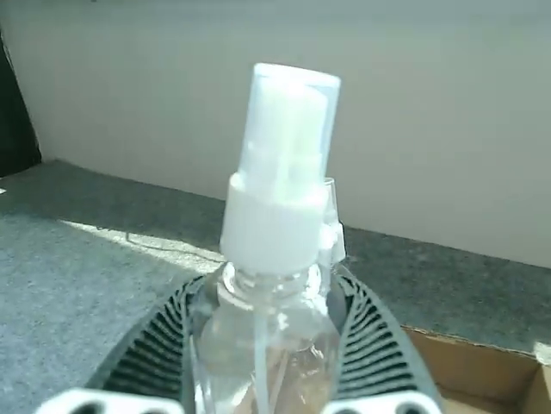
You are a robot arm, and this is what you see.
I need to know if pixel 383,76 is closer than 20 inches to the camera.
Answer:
Yes.
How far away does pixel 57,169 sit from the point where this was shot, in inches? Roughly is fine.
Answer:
Approximately 24 inches.
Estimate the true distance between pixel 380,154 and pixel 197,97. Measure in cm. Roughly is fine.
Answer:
Approximately 22 centimeters.
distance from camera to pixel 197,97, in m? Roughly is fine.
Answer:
Approximately 0.46 meters.
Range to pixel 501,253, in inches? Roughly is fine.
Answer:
Approximately 15 inches.
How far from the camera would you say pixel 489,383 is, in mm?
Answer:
Approximately 234 millimeters.
